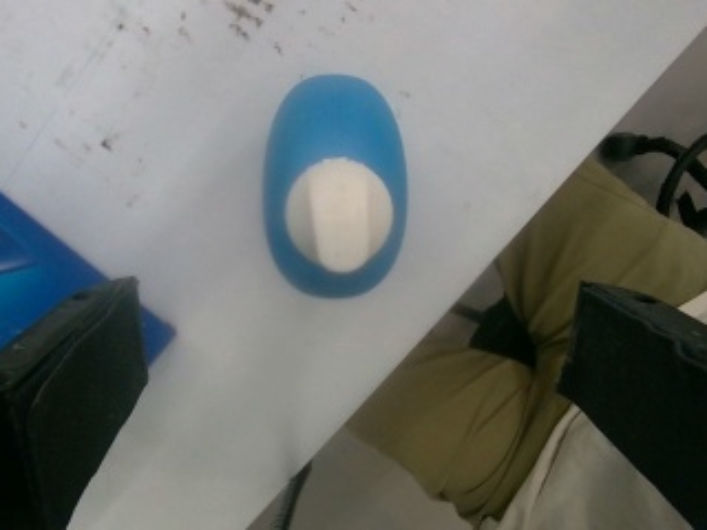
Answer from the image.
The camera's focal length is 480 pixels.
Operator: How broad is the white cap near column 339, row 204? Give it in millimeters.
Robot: approx. 33 mm
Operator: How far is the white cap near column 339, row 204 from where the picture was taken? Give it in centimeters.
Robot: approx. 13.7 cm
